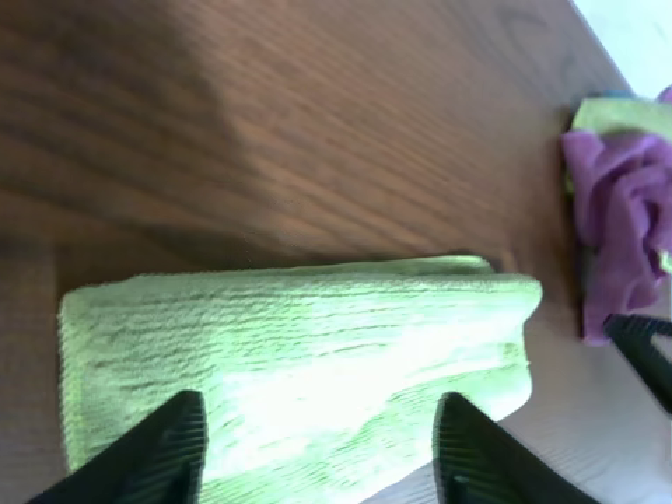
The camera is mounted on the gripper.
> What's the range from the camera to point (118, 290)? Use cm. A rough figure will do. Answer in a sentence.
The depth is 14cm.
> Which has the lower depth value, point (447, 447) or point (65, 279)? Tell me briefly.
Point (447, 447), by the look of it.
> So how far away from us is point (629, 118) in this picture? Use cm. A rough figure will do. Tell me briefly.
Depth: 48cm.
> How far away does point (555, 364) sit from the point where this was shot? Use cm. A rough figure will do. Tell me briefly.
Maybe 43cm.
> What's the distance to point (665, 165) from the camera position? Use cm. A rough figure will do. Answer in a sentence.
It's about 44cm away.
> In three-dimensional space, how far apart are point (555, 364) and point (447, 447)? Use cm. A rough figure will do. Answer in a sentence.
I'd say 40cm.
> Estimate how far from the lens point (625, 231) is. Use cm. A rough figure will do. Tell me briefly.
About 45cm.
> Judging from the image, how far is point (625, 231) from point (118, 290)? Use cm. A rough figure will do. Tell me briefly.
Close to 47cm.
